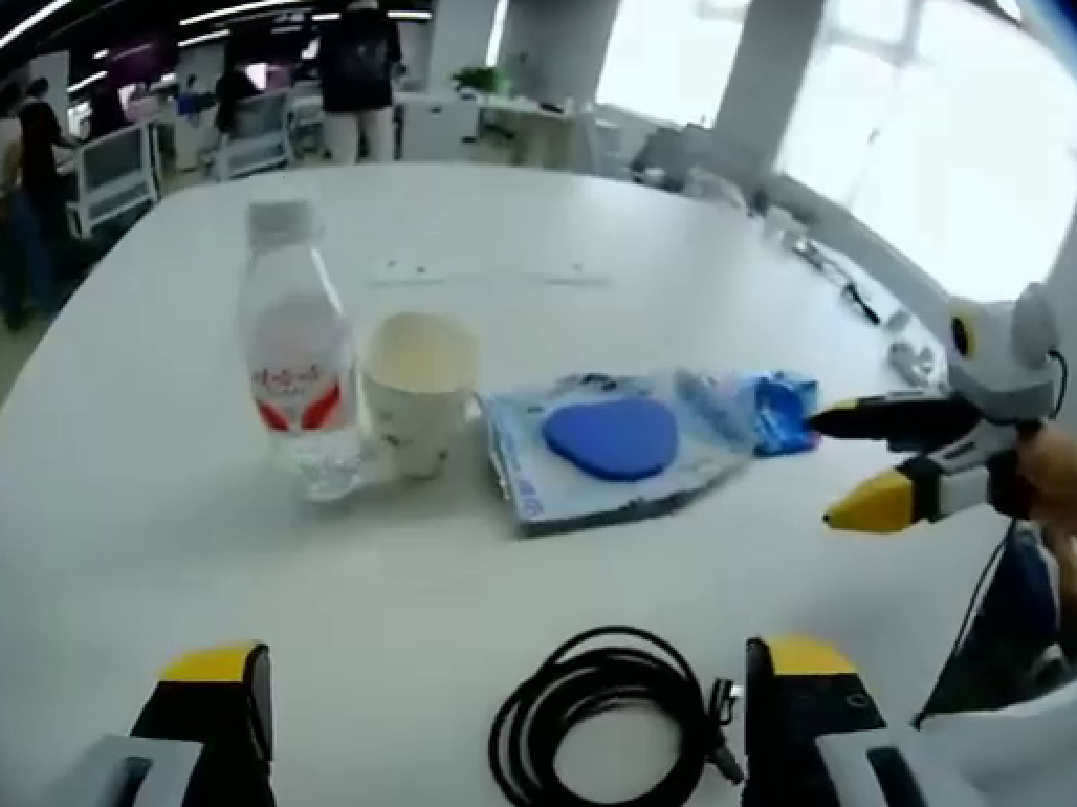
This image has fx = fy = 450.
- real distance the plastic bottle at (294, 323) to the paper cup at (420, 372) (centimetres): 8.9
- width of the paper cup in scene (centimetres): 5.5
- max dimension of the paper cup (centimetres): 9.4
